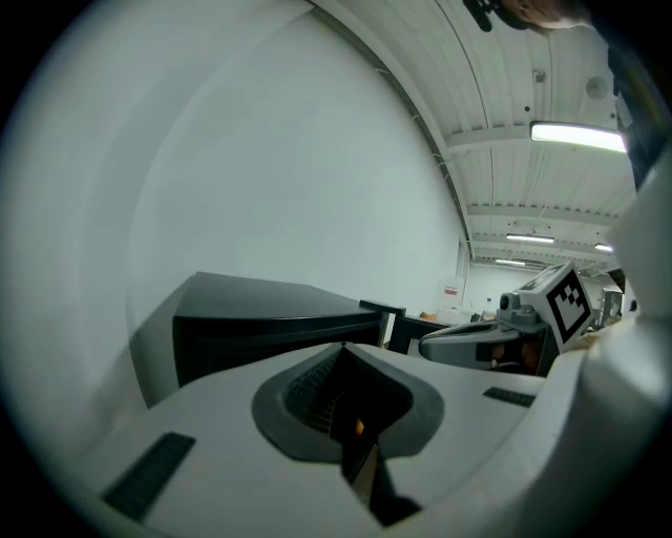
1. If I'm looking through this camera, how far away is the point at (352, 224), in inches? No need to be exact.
Roughly 29 in from the viewpoint.
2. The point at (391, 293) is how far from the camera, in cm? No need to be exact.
Approximately 109 cm.
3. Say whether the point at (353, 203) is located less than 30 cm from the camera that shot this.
Nope.
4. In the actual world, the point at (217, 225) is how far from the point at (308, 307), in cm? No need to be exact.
That's roughly 36 cm.
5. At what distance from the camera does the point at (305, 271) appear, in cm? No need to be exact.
The camera is 60 cm from the point at (305, 271).
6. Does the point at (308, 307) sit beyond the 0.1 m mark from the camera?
Yep.
